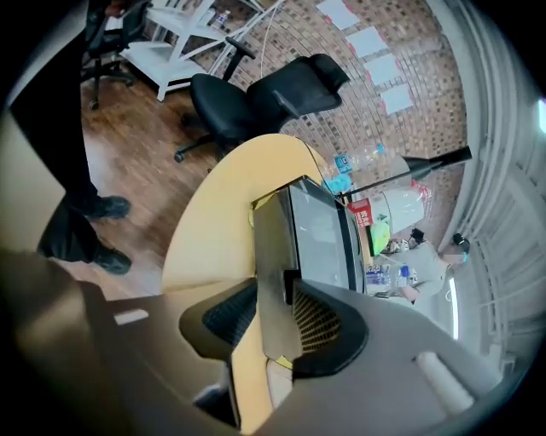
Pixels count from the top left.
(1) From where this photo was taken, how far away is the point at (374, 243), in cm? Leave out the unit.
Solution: 39.4
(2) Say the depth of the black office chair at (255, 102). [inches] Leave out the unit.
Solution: 29.9
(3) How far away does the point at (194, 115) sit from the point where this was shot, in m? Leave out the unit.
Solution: 0.803
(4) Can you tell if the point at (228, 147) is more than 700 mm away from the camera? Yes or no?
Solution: Yes
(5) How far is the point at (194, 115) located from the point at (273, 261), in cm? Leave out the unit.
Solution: 130.0
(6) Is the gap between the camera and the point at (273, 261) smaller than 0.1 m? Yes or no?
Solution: No
